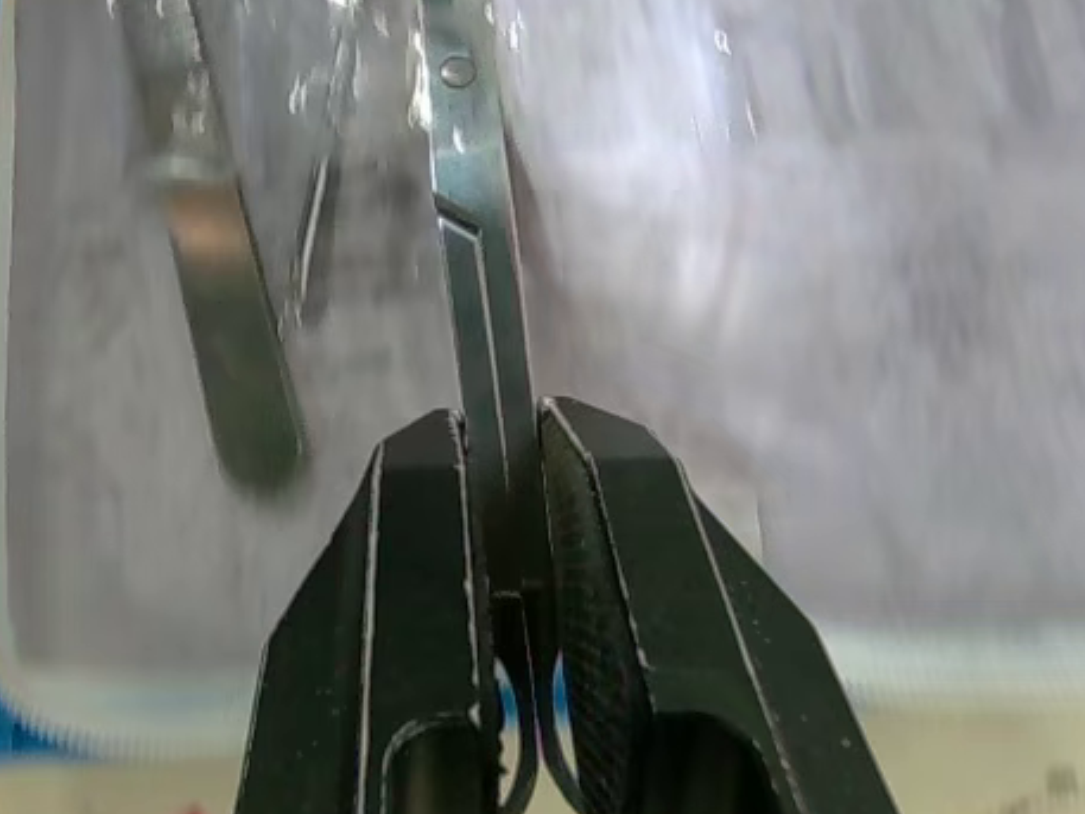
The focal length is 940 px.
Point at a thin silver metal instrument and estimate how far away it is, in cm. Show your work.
Pixel: (191, 172)
Endpoints: (145, 161), (227, 139)
Size in pixels = √((227 - 145)² + (161 - 139)²) = 85 px
Actual size ≈ 1.2 cm
Distance = focal length · actual size / size in pixels = 940 · 1.2 / 85 = 13.3 cm
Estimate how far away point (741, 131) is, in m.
0.13
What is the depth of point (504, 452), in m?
0.10
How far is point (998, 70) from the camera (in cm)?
13.1
